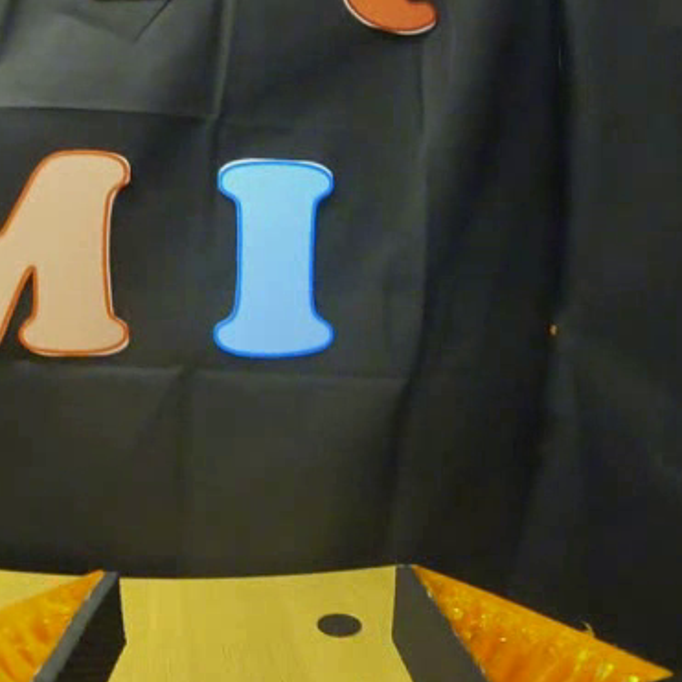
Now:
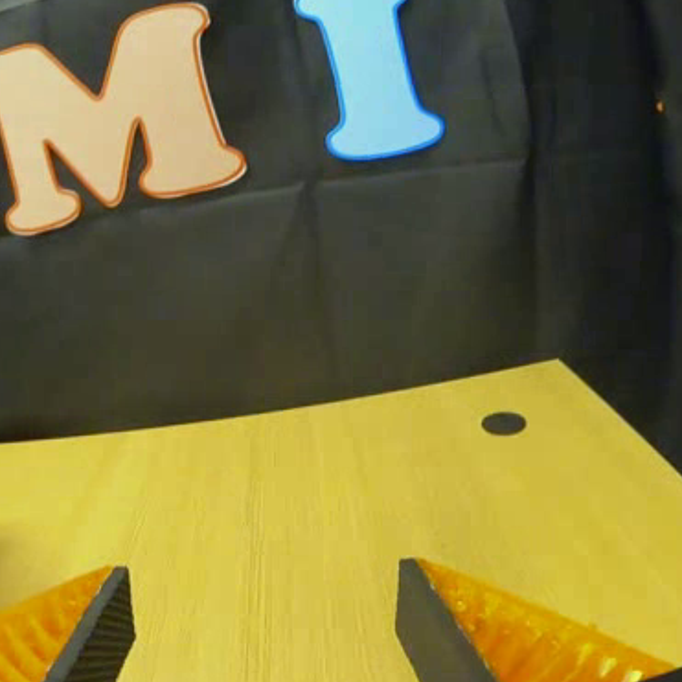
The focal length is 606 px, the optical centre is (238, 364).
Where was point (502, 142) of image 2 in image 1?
[387, 359]
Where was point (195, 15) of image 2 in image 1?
[117, 168]
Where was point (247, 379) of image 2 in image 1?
[80, 545]
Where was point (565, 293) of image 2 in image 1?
[419, 516]
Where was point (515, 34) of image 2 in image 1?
[432, 243]
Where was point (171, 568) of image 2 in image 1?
out of view
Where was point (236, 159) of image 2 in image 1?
[120, 330]
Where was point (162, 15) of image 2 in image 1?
[84, 160]
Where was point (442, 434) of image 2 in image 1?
[277, 626]
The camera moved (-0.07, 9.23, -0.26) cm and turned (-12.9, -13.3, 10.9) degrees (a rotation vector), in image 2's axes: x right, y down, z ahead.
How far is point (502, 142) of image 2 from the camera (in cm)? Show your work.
Same point in image 1: (387, 359)
Lens distortion: too large to triangulate
Depth ≈ 69.5 cm
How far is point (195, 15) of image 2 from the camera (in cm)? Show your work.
Same point in image 1: (117, 168)
Lens distortion: too large to triangulate
Depth ≈ 65.4 cm
